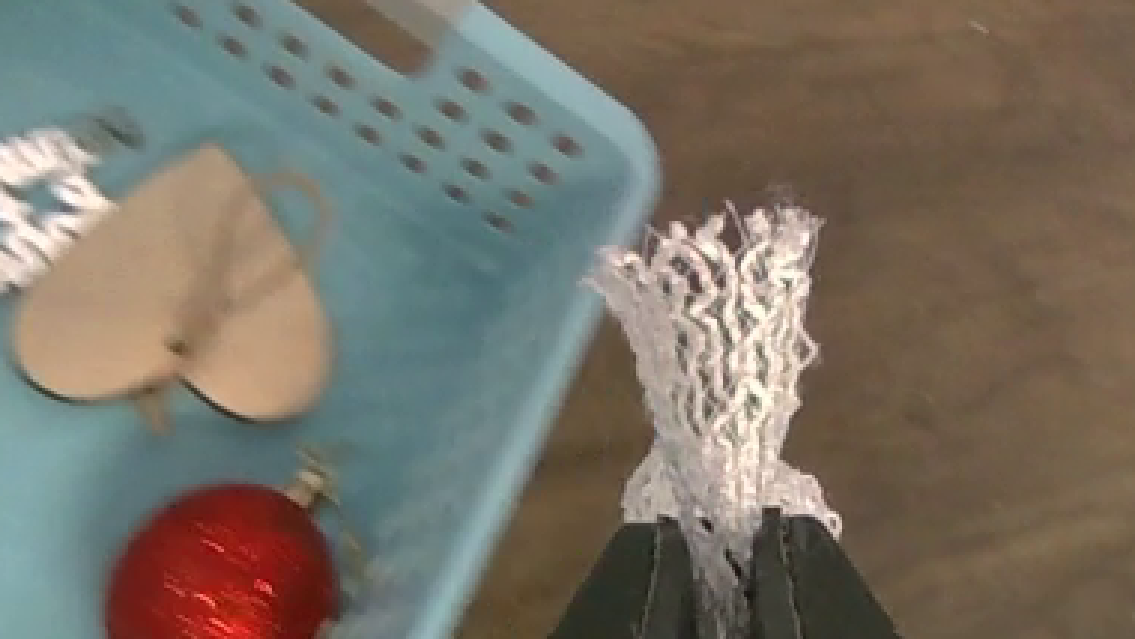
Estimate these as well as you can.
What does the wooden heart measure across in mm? approximately 65 millimeters
